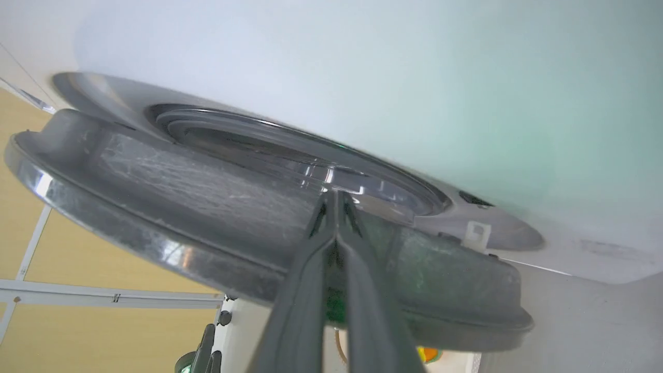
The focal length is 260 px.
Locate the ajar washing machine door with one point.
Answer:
(182, 182)

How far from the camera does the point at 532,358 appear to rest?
45.7cm

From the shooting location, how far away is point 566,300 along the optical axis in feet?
1.476

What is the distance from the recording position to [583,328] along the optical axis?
1.384 ft

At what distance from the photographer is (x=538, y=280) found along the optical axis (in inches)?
19.12

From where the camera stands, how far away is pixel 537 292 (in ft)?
1.582

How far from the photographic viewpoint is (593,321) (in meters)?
0.415

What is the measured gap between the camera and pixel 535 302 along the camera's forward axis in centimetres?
48.0

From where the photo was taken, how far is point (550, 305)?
46.3 centimetres
